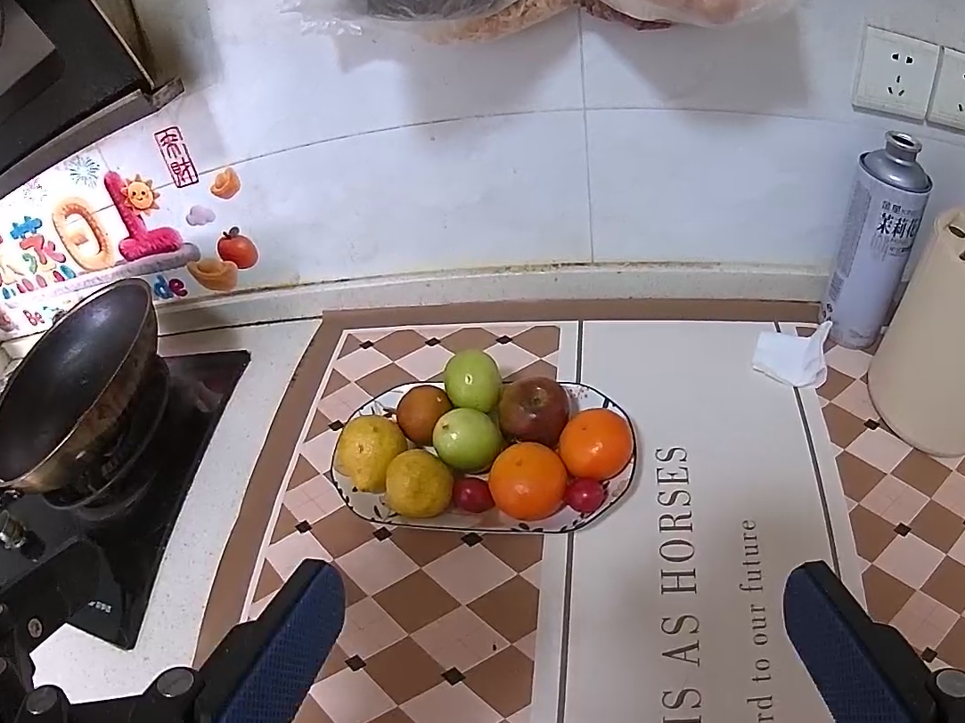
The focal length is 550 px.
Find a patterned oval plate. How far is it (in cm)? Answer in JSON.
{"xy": [370, 506], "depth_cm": 45.5}
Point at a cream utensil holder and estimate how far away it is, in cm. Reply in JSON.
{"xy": [964, 341], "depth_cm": 37.0}
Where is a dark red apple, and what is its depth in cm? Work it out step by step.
Position in the image: (533, 410)
Opposite edges: (499, 402), (570, 416)
Apparent span = √((570 − 499)² + (416 − 402)²) = 72 px
Actual span ≈ 6.1 cm
Distance from the camera = focal length × actual span ÷ apparent span = 550 × 6.1 ÷ 72 = 46.6 cm
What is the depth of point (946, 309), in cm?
37.4
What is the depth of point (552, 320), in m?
0.614
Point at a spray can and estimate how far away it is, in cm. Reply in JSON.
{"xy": [889, 189], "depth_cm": 41.0}
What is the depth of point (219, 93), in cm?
42.0
